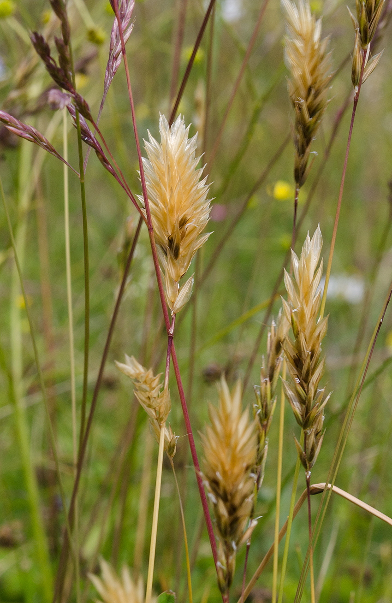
Could you estimate how far the brown seed husk at (230, 476) is from the camera in centimeters? Answer: 9.8 centimeters.
Need depth of the out-of-focus grass stem at (341, 189) from the camera. In centimeters, please. Answer: Looks like 12.0 centimeters.
What is the distance between the camera and the pale tan spikelet cluster at (305, 346) in centimeters? Answer: About 11.3 centimeters.
The point at (182, 222) — depth in centimeters? Answer: Close to 11.4 centimeters.
Estimate how far from the lens the point at (295, 57) is. In centimeters, please. Answer: Close to 12.0 centimeters.
Could you tell me how far apart the pale tan spikelet cluster at (305, 346) and the out-of-focus grass stem at (341, 189) really are in centimeters? Answer: roughly 3.0 centimeters
Give the depth of the point at (176, 224) relative to the camera. In centimeters, please. Answer: That's 11.3 centimeters.
Could you estimate how far the point at (150, 397) is from the camera in centimeters? Answer: I'd say 11.3 centimeters.
